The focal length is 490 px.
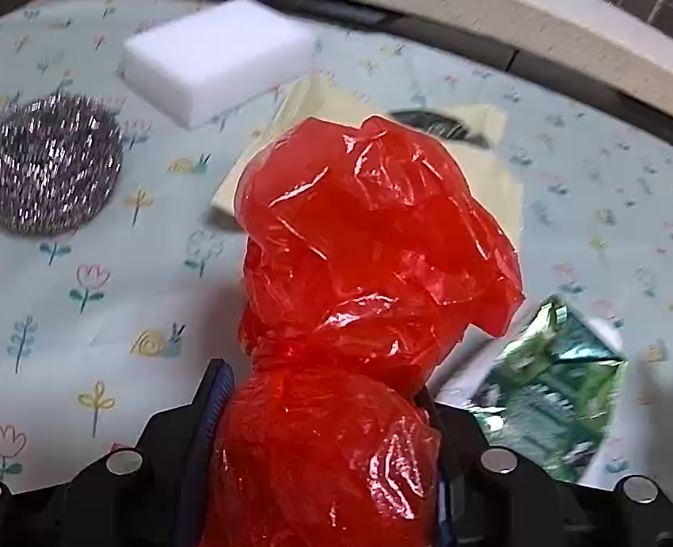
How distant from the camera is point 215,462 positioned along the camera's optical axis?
0.295 ft

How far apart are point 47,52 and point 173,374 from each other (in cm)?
24.9

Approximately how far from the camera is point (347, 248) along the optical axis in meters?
0.115

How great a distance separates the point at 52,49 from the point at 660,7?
3.132 feet

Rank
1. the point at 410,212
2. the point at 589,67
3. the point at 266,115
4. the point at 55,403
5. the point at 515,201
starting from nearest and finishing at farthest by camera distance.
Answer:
the point at 410,212, the point at 55,403, the point at 515,201, the point at 266,115, the point at 589,67

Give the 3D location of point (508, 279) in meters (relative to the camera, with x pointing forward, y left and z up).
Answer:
(0.134, -0.049, -0.002)

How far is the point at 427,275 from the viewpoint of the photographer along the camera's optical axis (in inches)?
4.72

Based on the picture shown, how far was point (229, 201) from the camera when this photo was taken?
199 mm

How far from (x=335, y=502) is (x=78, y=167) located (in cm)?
17.3

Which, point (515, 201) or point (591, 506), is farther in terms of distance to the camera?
point (515, 201)

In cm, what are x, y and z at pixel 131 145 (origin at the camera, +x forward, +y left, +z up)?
(23.1, 10.7, 6.6)

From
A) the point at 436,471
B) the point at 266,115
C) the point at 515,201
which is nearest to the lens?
the point at 436,471

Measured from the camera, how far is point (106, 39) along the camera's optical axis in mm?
282

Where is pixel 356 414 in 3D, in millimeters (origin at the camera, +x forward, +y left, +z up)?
(90, -4, -27)

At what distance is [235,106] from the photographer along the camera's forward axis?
0.260 m

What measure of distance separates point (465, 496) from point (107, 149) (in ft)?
0.643

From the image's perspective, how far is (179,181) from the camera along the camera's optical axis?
223 mm

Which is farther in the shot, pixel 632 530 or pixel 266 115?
pixel 266 115

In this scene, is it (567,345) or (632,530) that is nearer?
(632,530)

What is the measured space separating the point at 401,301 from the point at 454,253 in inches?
0.82

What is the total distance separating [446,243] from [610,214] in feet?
0.742

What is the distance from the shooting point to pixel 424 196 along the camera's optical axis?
0.121 meters

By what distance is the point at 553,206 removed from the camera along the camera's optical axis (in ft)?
0.898
